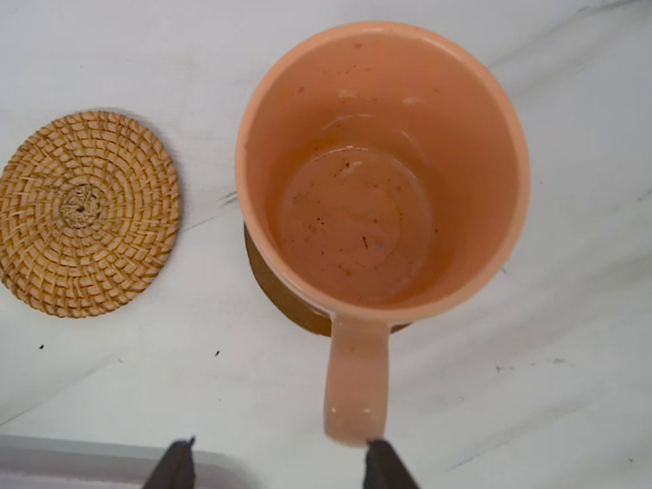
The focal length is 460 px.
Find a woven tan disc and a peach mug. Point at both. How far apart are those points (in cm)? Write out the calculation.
Woven tan disc: at (86, 194), depth ≈ 25.0 cm
Peach mug: at (408, 169), depth ≈ 22.0 cm
Difference across the image ≈ 16.8 cm
Depth difference = 25.0 - 22.0 = 3.0 cm
Distance = √(difference across the image² + depth difference²) = √(16.8² + 3.0²) = 17.1 cm
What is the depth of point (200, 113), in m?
0.260
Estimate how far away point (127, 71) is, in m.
0.270
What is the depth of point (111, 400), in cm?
23.0
